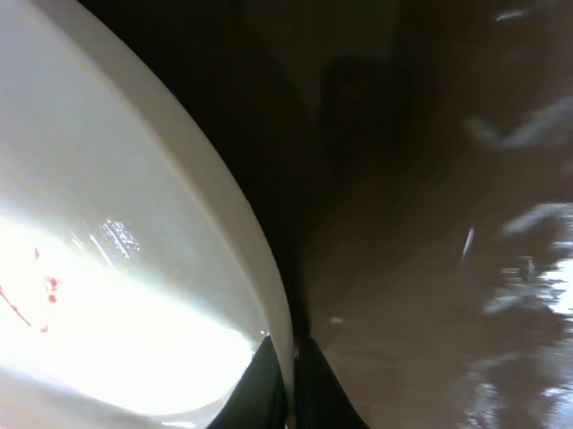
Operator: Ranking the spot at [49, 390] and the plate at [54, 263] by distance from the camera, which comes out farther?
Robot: The spot at [49, 390]
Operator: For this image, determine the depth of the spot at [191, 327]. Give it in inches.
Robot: 4.4 inches
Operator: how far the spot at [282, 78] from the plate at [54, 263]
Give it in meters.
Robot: 0.096 meters
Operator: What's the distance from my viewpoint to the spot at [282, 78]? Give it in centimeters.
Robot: 6.7 centimeters
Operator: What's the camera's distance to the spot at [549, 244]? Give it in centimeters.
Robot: 6.7 centimeters
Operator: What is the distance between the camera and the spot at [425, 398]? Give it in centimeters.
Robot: 9.8 centimeters
